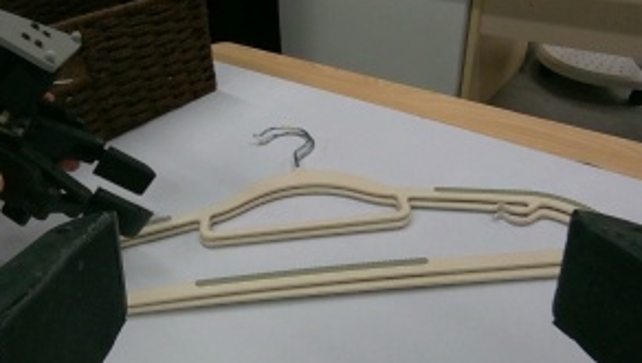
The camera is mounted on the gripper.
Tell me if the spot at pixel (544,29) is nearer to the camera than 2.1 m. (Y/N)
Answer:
Y
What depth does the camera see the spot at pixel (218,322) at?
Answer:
Approximately 0.285 m.
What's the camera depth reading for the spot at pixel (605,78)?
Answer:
I'd say 1.702 m.
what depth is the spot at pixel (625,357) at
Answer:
Roughly 0.082 m.
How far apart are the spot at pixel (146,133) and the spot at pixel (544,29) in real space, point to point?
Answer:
About 1.254 m, straight-line.
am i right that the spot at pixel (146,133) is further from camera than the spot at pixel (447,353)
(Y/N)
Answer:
Y
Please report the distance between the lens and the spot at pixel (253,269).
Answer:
It's about 0.321 m away.
